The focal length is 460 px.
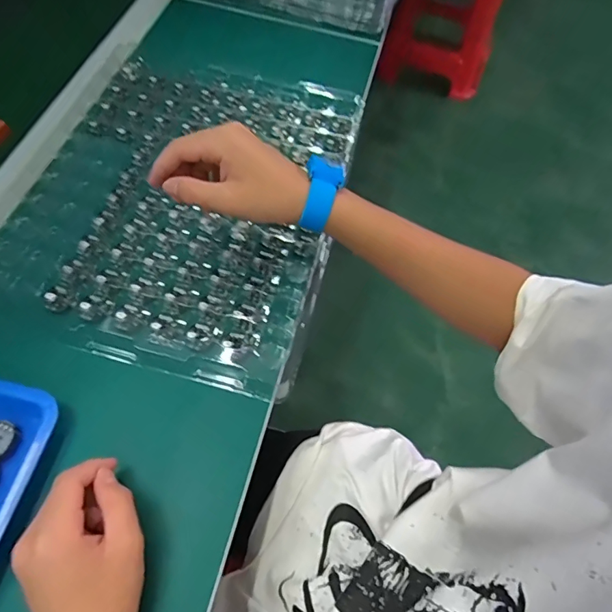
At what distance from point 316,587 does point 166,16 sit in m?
0.719

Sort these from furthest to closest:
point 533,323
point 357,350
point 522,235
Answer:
point 522,235, point 357,350, point 533,323

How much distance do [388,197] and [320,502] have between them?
1447mm

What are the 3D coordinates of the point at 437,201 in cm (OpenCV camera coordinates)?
(46.4, -37.0, 167.6)

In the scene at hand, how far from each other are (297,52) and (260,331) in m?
0.478

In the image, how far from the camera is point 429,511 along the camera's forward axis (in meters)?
0.362

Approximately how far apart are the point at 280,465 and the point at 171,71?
552mm

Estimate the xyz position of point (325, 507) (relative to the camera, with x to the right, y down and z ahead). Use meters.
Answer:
(0.018, 0.189, 0.432)

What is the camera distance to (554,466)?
0.307 metres

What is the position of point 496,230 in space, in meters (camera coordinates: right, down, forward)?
(0.677, -0.267, 1.695)

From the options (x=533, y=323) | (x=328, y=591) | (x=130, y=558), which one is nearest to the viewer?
(x=130, y=558)

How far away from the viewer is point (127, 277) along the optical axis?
1.309 ft

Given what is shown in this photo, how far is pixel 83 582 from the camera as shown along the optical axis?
9.84 inches

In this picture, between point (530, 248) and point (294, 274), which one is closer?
point (294, 274)

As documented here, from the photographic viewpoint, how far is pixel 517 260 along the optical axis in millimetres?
1763

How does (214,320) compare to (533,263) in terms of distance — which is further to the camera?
(533,263)

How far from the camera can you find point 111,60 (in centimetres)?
51.5

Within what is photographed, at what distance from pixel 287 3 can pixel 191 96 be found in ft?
0.720

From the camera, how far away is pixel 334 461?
44.4cm

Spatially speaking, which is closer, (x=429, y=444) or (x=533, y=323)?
(x=533, y=323)

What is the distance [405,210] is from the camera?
68.55 inches

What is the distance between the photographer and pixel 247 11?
2.141 feet

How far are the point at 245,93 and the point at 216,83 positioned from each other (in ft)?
0.116
